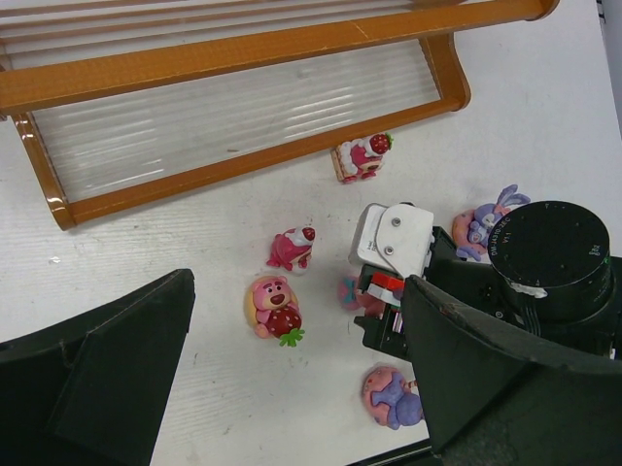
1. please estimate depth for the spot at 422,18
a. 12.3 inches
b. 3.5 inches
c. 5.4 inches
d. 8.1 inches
a
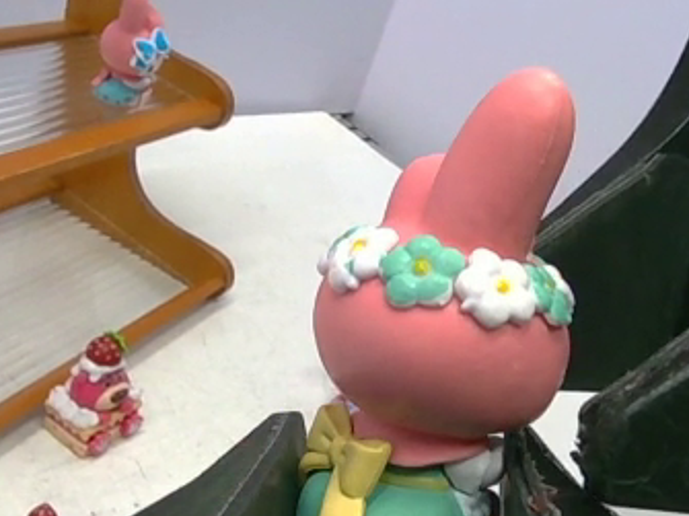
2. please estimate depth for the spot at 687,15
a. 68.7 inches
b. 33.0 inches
b
